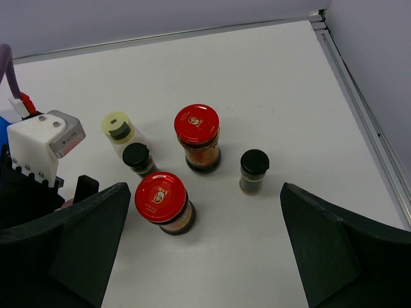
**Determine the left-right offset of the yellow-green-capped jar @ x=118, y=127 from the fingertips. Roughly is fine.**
Something like 14 cm left.

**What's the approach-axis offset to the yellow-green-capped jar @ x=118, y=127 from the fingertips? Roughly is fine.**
Around 21 cm to go.

